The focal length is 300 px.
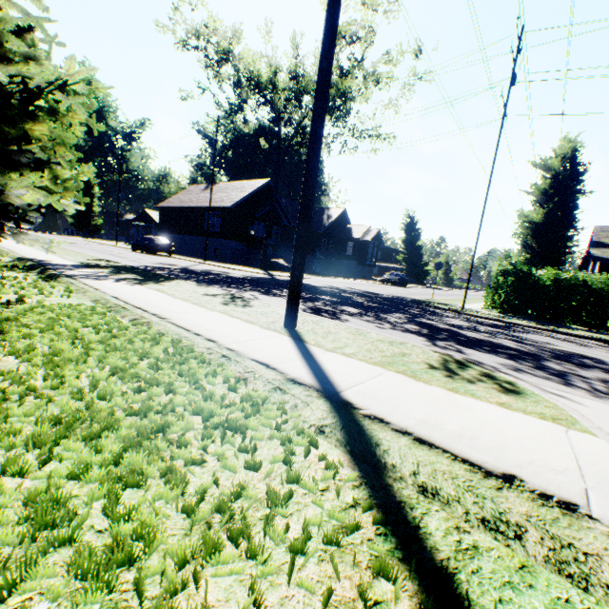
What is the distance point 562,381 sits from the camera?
4.59 m

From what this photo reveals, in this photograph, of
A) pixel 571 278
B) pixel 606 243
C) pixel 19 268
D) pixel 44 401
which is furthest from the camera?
pixel 606 243

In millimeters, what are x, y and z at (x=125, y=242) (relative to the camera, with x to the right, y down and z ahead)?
(-39983, -13893, 67875)

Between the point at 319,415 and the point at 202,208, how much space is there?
1473 inches

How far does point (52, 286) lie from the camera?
6230 mm

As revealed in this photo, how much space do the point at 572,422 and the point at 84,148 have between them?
8815cm

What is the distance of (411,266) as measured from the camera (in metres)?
60.6

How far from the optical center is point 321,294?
12812 millimetres

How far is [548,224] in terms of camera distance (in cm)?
1823

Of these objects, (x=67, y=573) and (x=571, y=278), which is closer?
(x=67, y=573)

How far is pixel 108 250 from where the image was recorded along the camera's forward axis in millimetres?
23938

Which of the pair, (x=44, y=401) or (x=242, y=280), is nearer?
(x=44, y=401)

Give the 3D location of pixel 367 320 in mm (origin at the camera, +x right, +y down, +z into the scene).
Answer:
(1641, 407, 7895)

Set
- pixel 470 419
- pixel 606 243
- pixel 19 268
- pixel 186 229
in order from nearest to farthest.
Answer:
pixel 470 419 < pixel 19 268 < pixel 606 243 < pixel 186 229

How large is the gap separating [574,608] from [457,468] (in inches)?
28.2

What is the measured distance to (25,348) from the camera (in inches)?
113

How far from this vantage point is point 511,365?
5086 mm

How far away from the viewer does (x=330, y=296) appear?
12562mm

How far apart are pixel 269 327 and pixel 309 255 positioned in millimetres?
38416

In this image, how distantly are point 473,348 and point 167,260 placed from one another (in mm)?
21497

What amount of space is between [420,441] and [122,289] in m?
6.68

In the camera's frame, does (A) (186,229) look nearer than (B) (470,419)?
No

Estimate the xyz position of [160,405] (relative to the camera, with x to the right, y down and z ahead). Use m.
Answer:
(-1.06, 0.75, 2.24)
